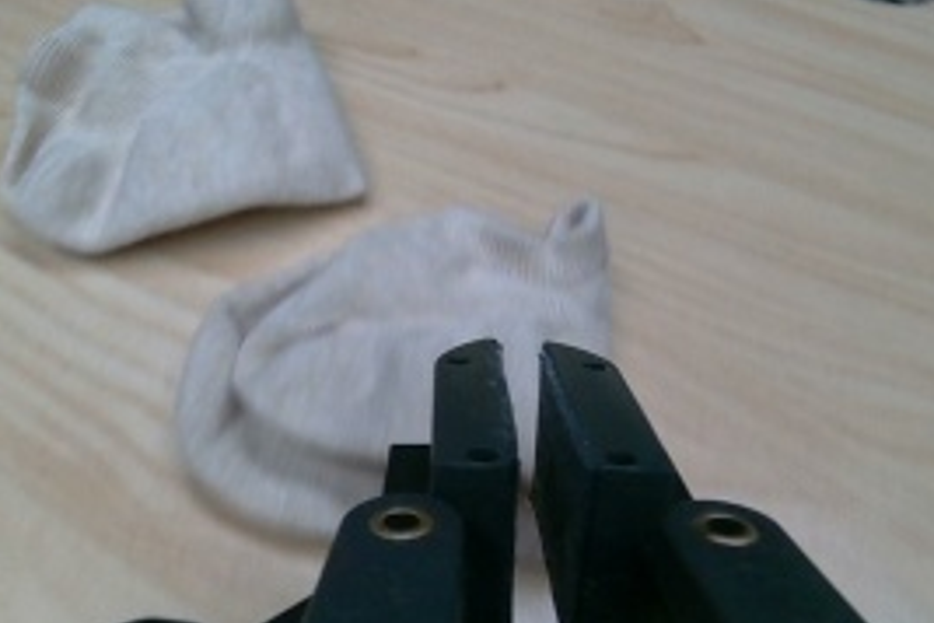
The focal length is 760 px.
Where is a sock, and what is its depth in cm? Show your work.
Pixel: (183, 127)
Opposite edges: (10, 135), (318, 70)
Apparent size = √((318 − 10)² + (135 − 70)²) = 315 px
Physical size ≈ 8.1 cm
Depth = focal length × physical size / apparent size = 760 × 8.1 / 315 = 19.5 cm
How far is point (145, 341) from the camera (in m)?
0.178
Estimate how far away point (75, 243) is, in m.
0.186
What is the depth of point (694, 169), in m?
0.222
